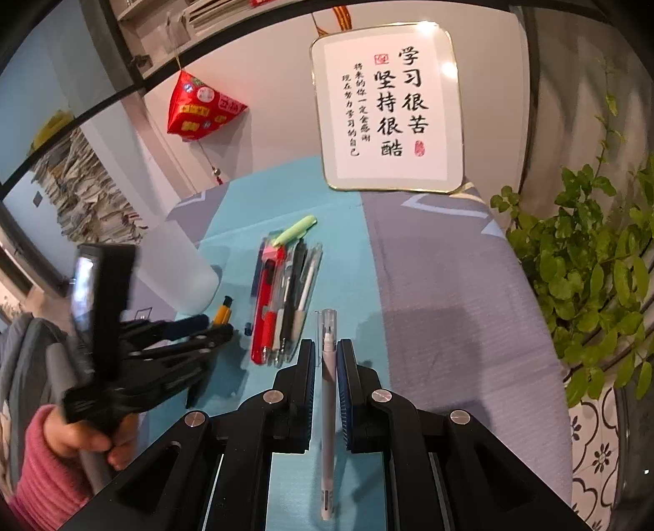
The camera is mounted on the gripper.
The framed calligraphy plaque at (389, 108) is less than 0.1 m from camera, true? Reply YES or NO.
NO
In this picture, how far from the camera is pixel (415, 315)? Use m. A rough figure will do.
0.21
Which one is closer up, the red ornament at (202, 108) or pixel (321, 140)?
pixel (321, 140)
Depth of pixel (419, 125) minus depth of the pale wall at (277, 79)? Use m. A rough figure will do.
-0.23
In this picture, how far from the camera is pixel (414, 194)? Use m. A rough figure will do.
0.31
